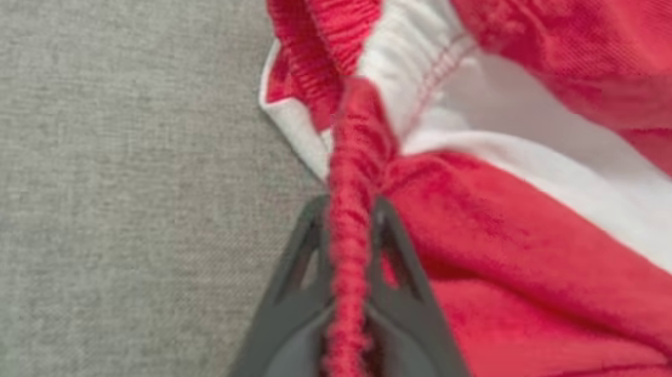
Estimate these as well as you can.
Along the viewing direction, how far away is point x=613, y=227?
[A] 0.157 m [B] 0.073 m [C] 0.338 m [D] 0.034 m
Answer:
A
Along the viewing direction, how far away is point x=303, y=141?
[A] 0.038 m [B] 0.077 m [C] 0.157 m [D] 0.018 m
Answer:
C
Along the viewing direction, how far away is point x=616, y=210?
[A] 0.539 m [B] 0.295 m [C] 0.987 m [D] 0.161 m
Answer:
D
Along the viewing direction, how far away is point x=493, y=307?
[A] 0.205 m [B] 0.144 m
Answer:
B
Along the viewing direction, how far away is point x=527, y=279?
[A] 0.144 m [B] 0.091 m [C] 0.229 m
Answer:
A
Along the viewing direction, how far away is point x=91, y=75?
[A] 0.092 m [B] 0.035 m [C] 0.057 m [D] 0.150 m
Answer:
D
